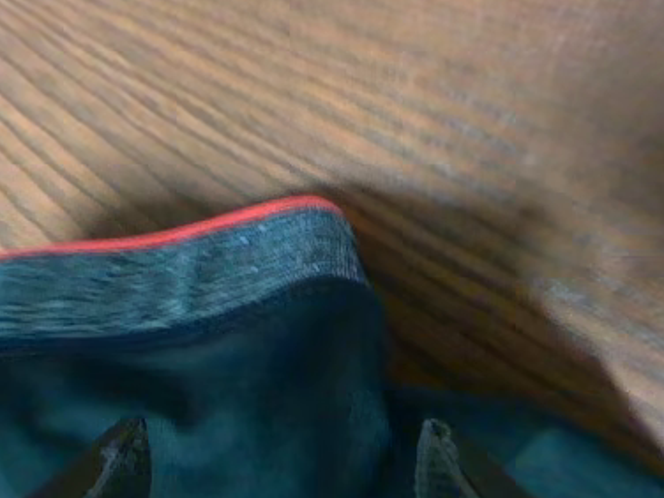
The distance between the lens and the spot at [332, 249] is 6.2 inches.
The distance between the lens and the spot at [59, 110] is 8.4 inches.
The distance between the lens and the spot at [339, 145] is 6.6 inches.
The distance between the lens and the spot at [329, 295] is 6.1 inches.
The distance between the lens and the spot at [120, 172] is 7.9 inches.
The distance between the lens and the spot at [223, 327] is 6.0 inches.
